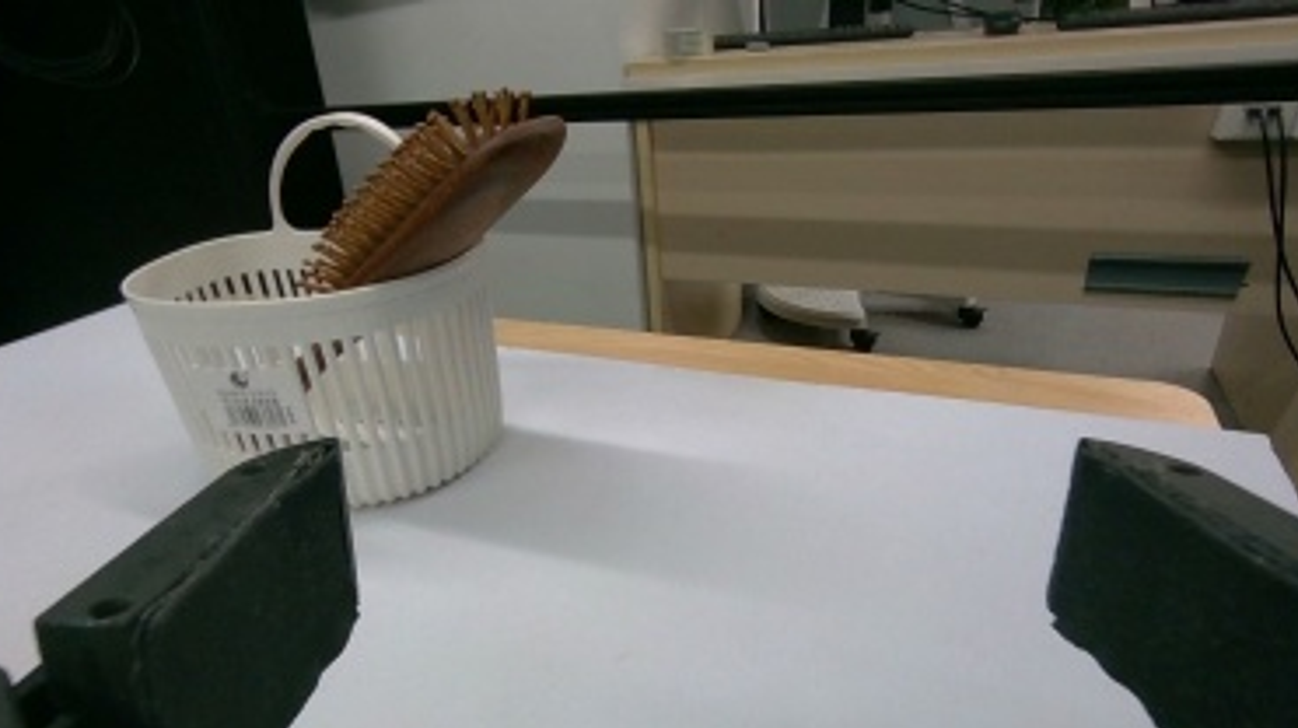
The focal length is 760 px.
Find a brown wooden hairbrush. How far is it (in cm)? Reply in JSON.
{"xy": [470, 162], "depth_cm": 26.5}
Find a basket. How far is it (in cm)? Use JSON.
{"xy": [362, 365], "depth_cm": 30.6}
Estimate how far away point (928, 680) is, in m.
0.229
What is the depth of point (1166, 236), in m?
1.193
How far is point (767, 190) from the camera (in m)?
1.415
